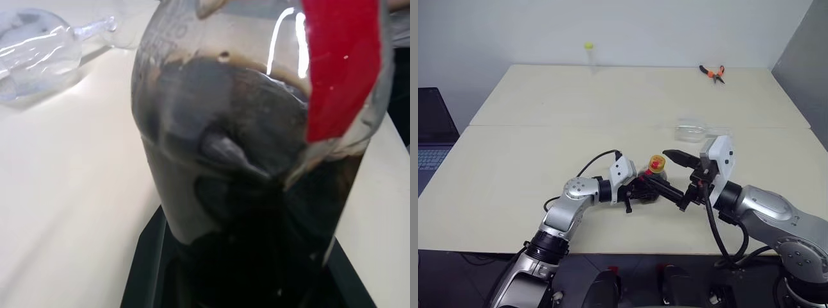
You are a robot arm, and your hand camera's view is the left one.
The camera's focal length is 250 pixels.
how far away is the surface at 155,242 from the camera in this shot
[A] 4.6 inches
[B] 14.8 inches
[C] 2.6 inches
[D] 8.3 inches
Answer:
[C] 2.6 inches
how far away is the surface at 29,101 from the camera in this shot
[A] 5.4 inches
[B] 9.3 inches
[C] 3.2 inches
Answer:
[B] 9.3 inches
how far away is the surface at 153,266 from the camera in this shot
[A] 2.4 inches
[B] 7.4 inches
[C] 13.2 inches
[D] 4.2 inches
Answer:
[A] 2.4 inches
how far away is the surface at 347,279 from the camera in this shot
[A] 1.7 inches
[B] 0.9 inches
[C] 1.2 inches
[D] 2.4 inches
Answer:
[D] 2.4 inches
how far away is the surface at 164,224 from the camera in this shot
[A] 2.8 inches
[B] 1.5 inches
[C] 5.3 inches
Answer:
[A] 2.8 inches
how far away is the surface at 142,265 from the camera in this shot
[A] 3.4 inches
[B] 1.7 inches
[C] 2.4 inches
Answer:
[C] 2.4 inches
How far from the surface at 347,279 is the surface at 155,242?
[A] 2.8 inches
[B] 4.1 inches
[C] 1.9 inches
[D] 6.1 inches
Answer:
[C] 1.9 inches
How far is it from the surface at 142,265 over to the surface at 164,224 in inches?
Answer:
0.5 inches
